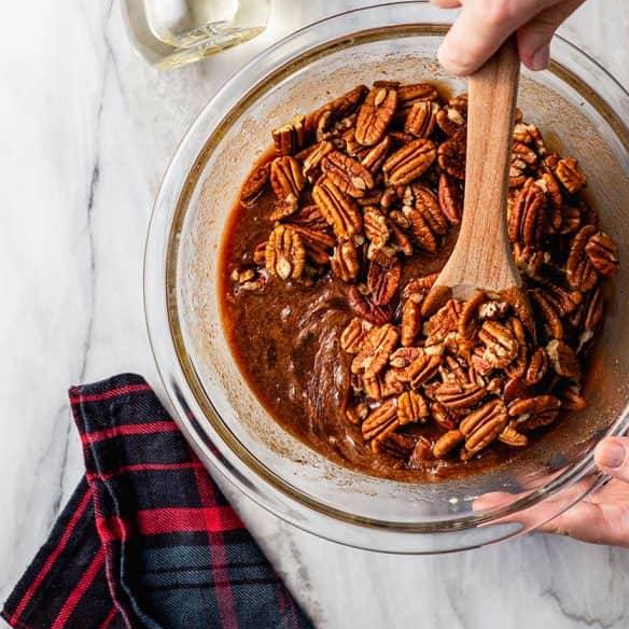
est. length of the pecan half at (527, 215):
3.1 cm
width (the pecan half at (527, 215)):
1.6 cm
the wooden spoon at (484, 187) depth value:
64.6 cm
